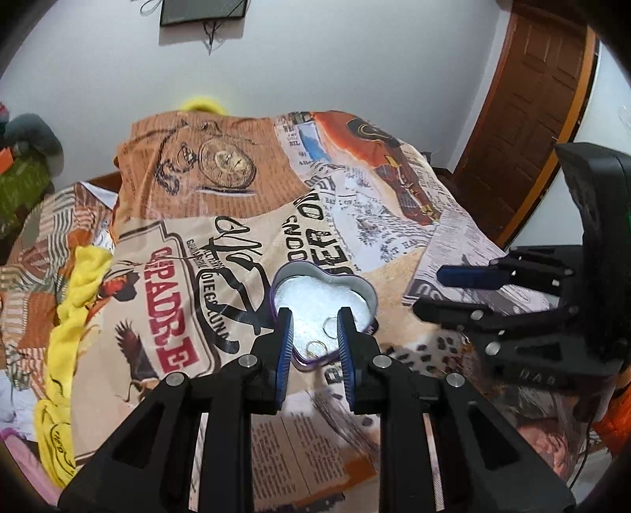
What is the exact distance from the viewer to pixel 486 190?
5.165 ft

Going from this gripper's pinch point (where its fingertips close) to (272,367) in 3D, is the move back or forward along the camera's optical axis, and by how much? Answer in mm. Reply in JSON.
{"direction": "back", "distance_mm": 54}

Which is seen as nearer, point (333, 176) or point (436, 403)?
point (436, 403)

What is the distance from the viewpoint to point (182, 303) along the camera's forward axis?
202mm

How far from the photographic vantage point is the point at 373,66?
108.3 centimetres

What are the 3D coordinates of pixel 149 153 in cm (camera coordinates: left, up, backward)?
(30.8, 18.6, -34.2)

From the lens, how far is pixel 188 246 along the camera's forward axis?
0.347m

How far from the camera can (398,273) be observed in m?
0.266

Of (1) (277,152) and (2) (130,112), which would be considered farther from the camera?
(2) (130,112)

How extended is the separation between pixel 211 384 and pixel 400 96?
1746mm

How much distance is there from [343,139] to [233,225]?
0.402 meters

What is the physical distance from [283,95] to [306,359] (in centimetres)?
131.7

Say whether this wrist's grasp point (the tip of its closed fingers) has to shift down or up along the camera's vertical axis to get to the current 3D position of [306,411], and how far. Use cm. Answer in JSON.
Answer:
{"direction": "down", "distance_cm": 9.7}

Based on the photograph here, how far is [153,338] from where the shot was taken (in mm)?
171

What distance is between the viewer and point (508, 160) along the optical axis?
1.311 metres

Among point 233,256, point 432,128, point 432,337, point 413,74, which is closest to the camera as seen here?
point 432,337

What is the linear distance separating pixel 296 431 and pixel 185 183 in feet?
1.316

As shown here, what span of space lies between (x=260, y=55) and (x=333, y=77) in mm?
428

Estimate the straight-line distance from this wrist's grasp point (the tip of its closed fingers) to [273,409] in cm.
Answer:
6.8

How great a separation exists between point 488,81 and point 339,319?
2.326 m

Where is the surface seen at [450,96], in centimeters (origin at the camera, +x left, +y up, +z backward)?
(-103.9, 121.8, -136.6)

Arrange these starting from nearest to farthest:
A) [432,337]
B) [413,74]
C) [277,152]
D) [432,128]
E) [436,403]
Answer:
[436,403]
[432,337]
[277,152]
[413,74]
[432,128]

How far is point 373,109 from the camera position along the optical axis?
1.320 m

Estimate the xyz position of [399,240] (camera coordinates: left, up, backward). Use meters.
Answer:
(-0.106, 0.018, -0.297)

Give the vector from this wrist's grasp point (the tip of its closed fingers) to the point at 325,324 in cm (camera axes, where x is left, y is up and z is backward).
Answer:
(-0.8, -2.8, -7.8)

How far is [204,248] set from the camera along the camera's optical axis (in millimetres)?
304

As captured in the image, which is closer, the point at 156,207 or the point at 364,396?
the point at 364,396
